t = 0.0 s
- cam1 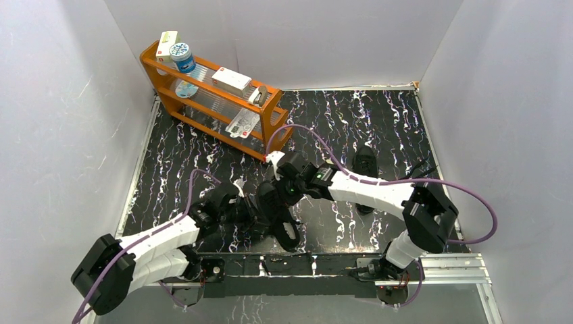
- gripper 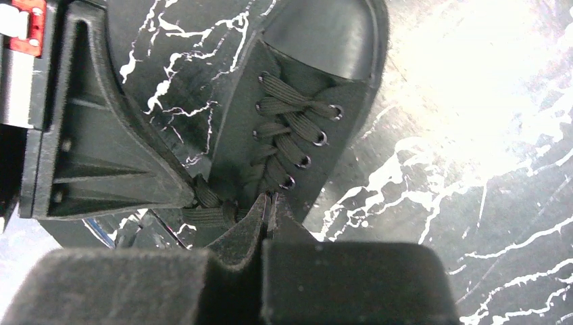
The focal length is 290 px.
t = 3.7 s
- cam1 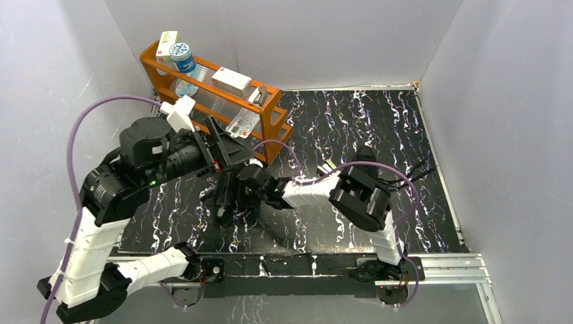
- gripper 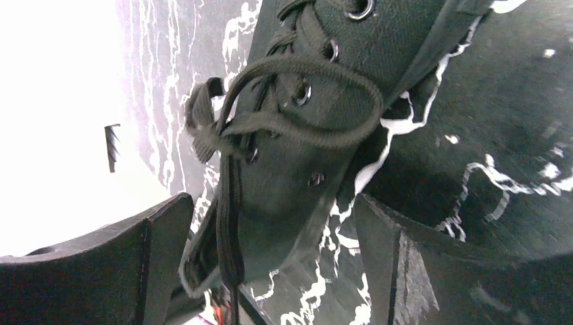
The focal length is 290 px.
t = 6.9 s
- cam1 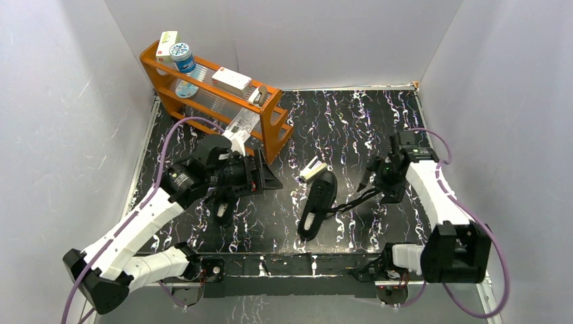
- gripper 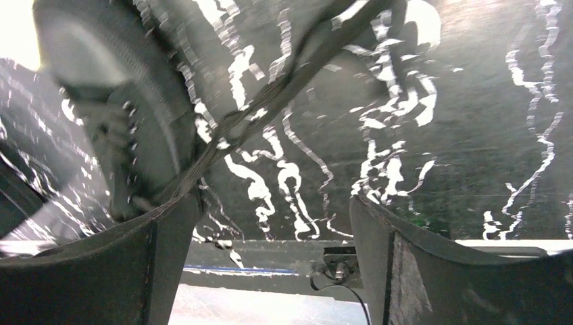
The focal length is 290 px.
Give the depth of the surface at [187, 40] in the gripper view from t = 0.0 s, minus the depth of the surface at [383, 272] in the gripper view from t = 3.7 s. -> 11.1 centimetres
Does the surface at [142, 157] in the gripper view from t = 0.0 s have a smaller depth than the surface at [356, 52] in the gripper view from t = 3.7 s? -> no
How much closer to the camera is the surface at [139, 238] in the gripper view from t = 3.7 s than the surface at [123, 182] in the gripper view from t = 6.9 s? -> 14.3 centimetres
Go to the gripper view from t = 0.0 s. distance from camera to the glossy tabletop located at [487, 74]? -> 18.0 centimetres
